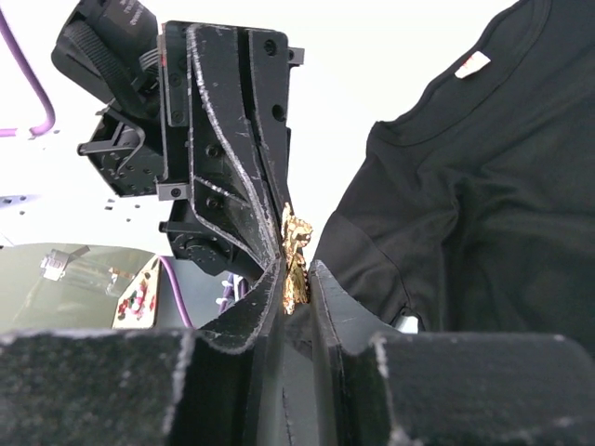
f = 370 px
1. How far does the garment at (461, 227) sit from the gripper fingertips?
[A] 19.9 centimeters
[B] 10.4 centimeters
A
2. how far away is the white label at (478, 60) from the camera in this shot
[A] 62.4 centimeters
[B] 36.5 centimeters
B
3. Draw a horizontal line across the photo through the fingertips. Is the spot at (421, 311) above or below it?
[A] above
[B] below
B
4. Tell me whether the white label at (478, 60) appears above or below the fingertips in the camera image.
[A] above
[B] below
A
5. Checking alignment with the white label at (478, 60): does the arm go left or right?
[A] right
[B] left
A
